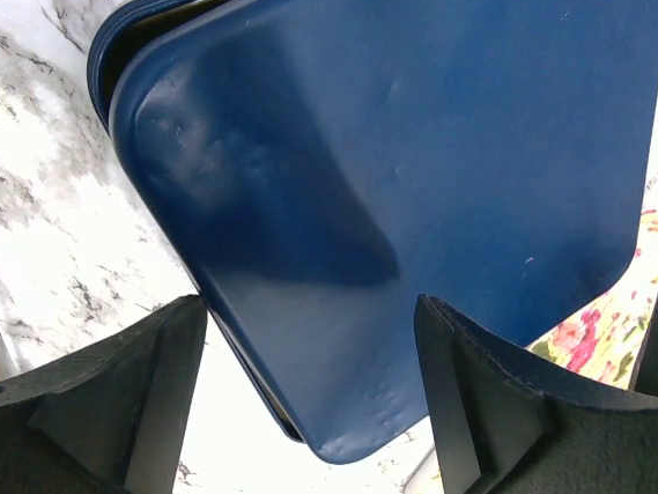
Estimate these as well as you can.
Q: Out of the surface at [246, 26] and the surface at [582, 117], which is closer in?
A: the surface at [246, 26]
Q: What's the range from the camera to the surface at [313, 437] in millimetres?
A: 182 mm
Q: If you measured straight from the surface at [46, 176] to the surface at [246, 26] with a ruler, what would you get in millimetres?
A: 111 mm
